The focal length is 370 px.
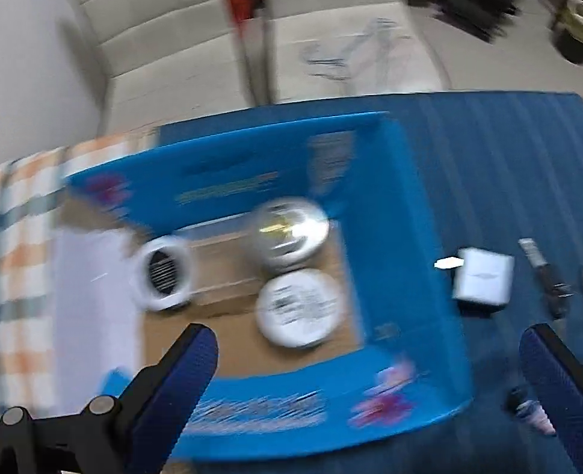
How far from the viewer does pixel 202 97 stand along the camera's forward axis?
0.886 m

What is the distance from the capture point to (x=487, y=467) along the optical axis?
290mm

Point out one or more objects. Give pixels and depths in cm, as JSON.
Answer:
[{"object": "shiny silver round tin", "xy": [290, 230], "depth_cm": 33.5}, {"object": "dark narrow bar", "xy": [545, 278], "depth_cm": 34.1}, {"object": "blue cardboard box", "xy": [401, 230], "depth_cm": 28.8}, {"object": "white round lid", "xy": [299, 307], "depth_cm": 33.0}, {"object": "small grey-white box", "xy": [483, 281], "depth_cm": 32.9}]

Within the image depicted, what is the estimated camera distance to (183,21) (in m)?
0.884

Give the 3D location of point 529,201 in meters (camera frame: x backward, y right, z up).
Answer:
(-0.371, 0.280, 0.040)

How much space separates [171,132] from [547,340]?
1.575 feet

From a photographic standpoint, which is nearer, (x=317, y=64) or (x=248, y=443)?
(x=248, y=443)

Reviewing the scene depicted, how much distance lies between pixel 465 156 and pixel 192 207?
0.320 m

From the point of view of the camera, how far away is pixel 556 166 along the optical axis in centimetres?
37.8

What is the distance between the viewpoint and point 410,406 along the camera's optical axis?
0.243 meters

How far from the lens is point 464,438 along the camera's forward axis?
0.305 m

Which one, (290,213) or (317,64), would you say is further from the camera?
(317,64)

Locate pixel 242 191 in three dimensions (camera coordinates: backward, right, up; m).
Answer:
(-0.365, -0.049, 0.045)

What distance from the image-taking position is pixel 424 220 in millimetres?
271

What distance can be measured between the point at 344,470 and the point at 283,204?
271mm

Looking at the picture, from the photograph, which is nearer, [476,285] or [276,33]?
[476,285]

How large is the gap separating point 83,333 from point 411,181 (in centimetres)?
34.8

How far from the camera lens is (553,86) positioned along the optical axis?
1247mm
